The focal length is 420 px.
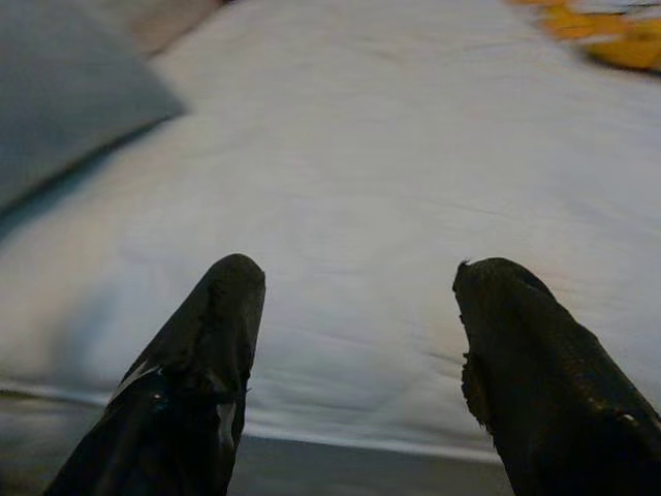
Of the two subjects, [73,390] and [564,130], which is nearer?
[73,390]

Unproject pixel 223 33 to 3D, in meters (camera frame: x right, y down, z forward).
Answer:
(-0.224, -0.449, 0.882)

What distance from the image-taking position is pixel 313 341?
1.011ft

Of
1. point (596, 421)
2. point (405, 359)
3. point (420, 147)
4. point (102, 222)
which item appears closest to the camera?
point (596, 421)

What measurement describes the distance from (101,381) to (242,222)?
0.167 meters

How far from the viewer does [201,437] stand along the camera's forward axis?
0.064 metres

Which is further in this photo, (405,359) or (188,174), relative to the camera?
(188,174)

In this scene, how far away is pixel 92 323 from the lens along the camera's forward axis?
319mm

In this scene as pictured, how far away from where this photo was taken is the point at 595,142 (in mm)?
458

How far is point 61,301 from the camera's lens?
0.327 m

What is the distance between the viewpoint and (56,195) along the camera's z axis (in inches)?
16.40

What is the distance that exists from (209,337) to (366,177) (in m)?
0.373

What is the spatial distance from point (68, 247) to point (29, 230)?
0.166ft

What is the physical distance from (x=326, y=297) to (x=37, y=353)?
22.2cm

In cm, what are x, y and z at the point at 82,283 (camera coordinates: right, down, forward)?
(-19.9, 3.1, 33.5)

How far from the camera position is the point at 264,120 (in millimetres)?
542

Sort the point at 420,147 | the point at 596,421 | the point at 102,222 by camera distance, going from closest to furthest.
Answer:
the point at 596,421
the point at 102,222
the point at 420,147

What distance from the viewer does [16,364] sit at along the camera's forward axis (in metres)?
0.314

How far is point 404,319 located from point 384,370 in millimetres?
39

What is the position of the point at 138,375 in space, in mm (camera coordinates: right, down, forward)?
(-28, 19, 62)

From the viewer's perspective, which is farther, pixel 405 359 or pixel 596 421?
pixel 405 359

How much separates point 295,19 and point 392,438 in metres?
0.903

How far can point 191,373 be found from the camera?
0.204 ft
